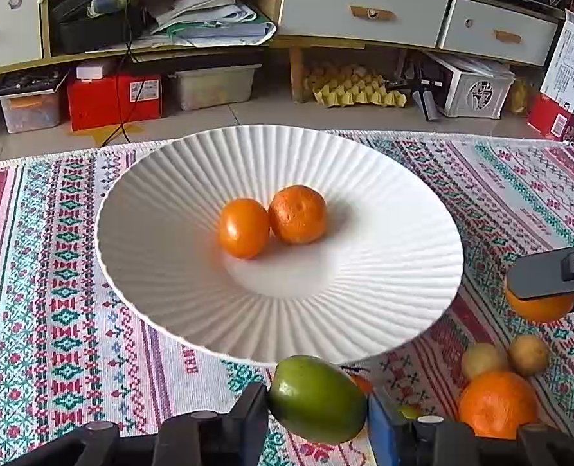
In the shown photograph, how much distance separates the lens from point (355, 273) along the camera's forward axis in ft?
0.923

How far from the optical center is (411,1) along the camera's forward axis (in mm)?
1119

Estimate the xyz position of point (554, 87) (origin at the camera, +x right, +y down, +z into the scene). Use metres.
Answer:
(0.855, -0.498, 1.340)

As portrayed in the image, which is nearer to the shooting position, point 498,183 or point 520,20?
point 498,183

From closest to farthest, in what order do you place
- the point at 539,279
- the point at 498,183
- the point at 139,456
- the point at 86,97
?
the point at 139,456, the point at 539,279, the point at 498,183, the point at 86,97

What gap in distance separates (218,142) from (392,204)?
12.7cm

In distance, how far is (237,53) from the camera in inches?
43.74

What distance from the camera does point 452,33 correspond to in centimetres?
121.3

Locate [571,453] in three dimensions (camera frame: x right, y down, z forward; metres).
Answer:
(0.055, 0.041, 0.073)

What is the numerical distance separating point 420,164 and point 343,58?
1.100m

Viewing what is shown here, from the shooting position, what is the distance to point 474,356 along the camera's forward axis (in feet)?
0.792

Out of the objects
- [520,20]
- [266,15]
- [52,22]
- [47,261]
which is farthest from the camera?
[520,20]

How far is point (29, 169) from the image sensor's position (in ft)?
1.150

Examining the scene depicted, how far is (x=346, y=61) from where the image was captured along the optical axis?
55.79 inches

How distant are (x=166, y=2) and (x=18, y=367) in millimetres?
1031

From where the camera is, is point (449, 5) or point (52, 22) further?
point (449, 5)

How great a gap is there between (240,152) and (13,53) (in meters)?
0.853

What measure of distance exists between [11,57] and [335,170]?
90.8 centimetres

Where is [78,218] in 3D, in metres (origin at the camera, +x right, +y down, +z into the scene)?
(-0.146, -0.013, 0.313)

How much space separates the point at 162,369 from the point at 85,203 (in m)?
0.156

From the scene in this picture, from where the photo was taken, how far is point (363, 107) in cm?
130.1

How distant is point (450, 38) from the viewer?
122.1 cm

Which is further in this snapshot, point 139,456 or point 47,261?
point 47,261
